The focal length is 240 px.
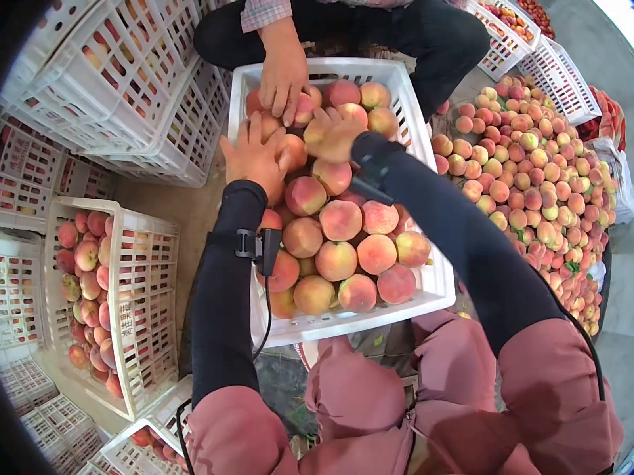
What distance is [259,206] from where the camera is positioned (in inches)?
12.77

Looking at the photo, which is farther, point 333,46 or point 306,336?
point 333,46

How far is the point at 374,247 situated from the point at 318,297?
12.3 cm

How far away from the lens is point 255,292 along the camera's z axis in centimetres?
37.3

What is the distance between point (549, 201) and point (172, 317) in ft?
4.053

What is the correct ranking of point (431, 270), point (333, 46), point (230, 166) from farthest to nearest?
point (333, 46), point (431, 270), point (230, 166)

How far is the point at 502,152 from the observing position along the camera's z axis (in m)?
0.634

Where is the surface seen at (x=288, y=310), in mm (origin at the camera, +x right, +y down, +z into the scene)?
(-53, 130, 421)

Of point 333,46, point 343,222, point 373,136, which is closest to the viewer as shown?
point 373,136

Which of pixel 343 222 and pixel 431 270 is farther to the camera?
pixel 431 270

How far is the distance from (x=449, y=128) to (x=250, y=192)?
749 millimetres

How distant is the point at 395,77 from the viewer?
412mm

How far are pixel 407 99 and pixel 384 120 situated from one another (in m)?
0.066

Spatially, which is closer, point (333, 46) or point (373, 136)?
point (373, 136)

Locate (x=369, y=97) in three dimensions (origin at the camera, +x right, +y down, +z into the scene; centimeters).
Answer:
(10.3, -29.7, 44.3)

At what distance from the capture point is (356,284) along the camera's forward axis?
39.7 centimetres

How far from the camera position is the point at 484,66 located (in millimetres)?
689

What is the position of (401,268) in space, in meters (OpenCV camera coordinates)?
(0.146, 0.056, 0.405)

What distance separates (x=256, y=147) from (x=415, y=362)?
17.14 inches

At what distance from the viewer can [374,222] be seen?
0.407 meters

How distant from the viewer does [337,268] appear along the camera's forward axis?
1.284 feet

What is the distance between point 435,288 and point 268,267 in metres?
0.306

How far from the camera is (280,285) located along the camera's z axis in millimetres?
389
